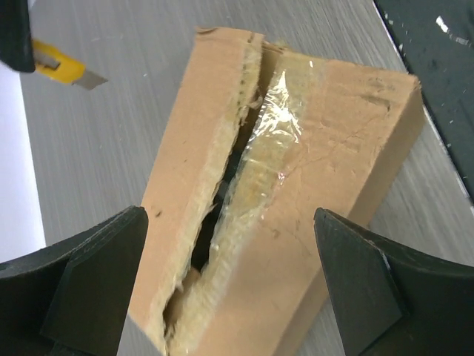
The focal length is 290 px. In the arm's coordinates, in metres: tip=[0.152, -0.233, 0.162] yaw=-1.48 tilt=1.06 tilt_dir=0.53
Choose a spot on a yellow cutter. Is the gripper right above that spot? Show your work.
Yellow cutter: at (55, 64)
Where the gripper would land: (279, 209)
Error right in the image ~ -0.142 m
Error up in the image ~ 0.106 m
Image right, in the arm's axes = (cos(yaw), sin(yaw)) = (cos(-1.48), sin(-1.48)) = (0.091, -0.996)
Image up, in the arm's axes = (-sin(yaw), cos(yaw)) = (0.996, 0.091)
Move = error right * image right + error up * image up = -0.142 * (0.091, -0.996) + 0.106 * (0.996, 0.091) = (0.093, 0.151) m
Target = tip + move = (0.152, -0.233) + (0.093, 0.151) = (0.245, -0.082) m
Distance to move = sqrt(0.093**2 + 0.151**2) = 0.177 m
Lined up (within 0.02 m)? 0.177 >= 0.02, so no
